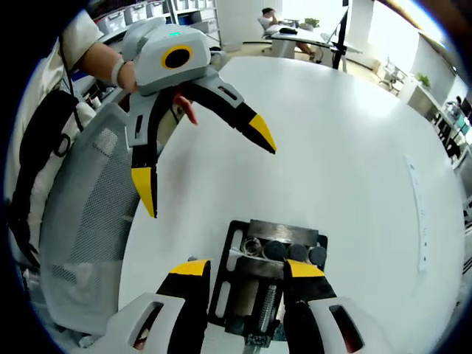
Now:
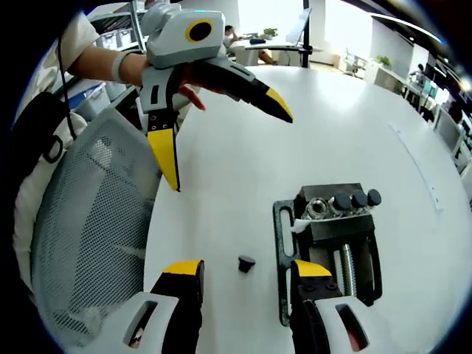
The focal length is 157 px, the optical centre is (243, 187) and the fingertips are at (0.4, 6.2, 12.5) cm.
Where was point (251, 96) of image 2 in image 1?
[236, 122]
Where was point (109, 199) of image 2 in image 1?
[110, 180]
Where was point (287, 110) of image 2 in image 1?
[270, 142]
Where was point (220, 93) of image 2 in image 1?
[211, 110]
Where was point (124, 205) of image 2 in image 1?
[123, 184]
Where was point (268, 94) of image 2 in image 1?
[251, 123]
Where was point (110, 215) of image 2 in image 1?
[110, 193]
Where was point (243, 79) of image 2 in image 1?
[228, 104]
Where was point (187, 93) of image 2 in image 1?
[182, 103]
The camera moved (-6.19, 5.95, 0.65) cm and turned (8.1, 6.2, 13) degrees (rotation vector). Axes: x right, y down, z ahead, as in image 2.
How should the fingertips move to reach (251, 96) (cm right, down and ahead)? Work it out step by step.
Same point in image 1: (236, 122)
Lens distortion: too large to triangulate
Depth ≈ 16.5 cm
Right of the camera ≈ 1.0 cm
Down from the camera ≈ -10.9 cm
Offset = (right, down, depth) − fingertips = (1.0, -10.9, 16.5) − (0.4, 6.2, 12.5) = (0.6, -17.1, 4.0) cm
Between the fingers? no
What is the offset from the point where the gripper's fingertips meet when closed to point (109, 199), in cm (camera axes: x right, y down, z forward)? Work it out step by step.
Same point in image 1: (110, 180)
Lens distortion: too large to triangulate
Depth ≈ 18.9 cm
Right of the camera ≈ -22.1 cm
Down from the camera ≈ 1.9 cm
Offset = (right, down, depth) − fingertips = (-22.1, 1.9, 18.9) − (0.4, 6.2, 12.5) = (-22.5, -4.3, 6.4) cm
Between the fingers? no
